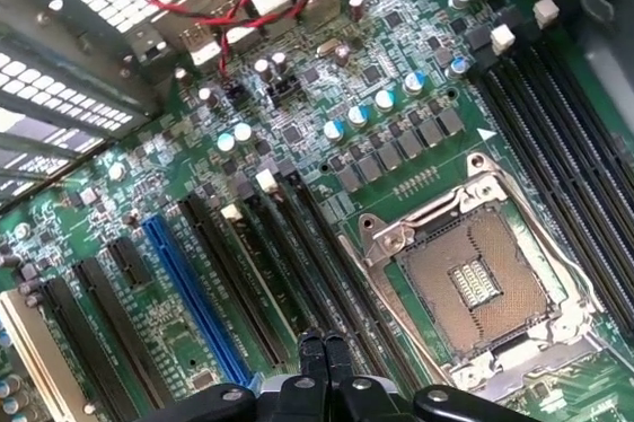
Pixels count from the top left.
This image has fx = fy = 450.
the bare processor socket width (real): 0.08 m
